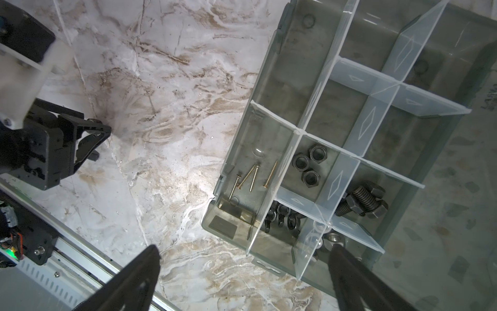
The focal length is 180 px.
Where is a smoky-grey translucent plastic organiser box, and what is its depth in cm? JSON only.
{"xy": [295, 111], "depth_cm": 23.1}
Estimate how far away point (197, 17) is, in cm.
23.4
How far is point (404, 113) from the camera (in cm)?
21.3
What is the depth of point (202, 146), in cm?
25.5
